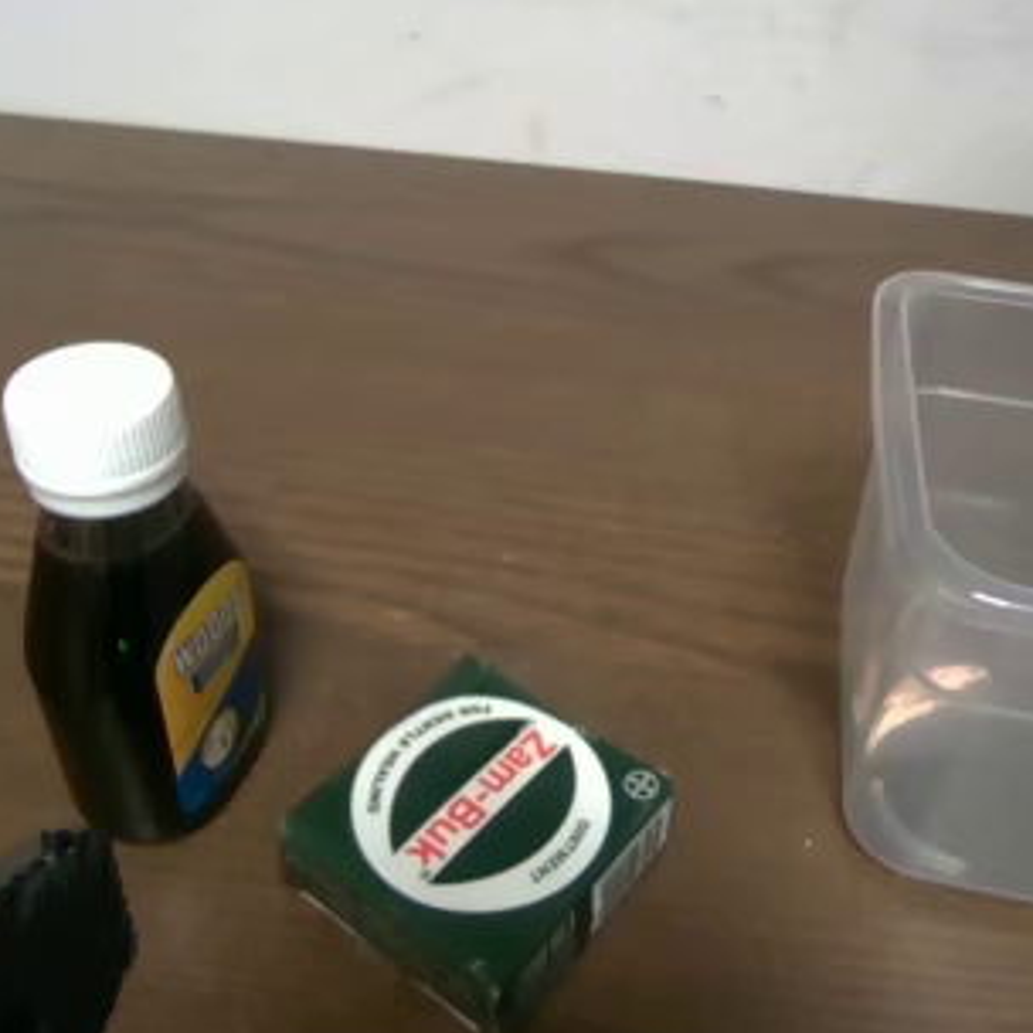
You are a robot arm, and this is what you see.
Which item needs only a narrow doorway for the arm to carry it through, the green Zam-Buk box at (470, 844) or the white cap at (86, 402)? Return JSON. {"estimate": "the white cap"}
Which vertical edge of the frame is not the closest one to the white cap at (86, 402), right or left? Return JSON. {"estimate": "right"}
If a loop walks image rows from top to bottom, which of the bottle at (141, 609) or the white cap at (86, 402) does it hit first? Return JSON. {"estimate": "the white cap"}
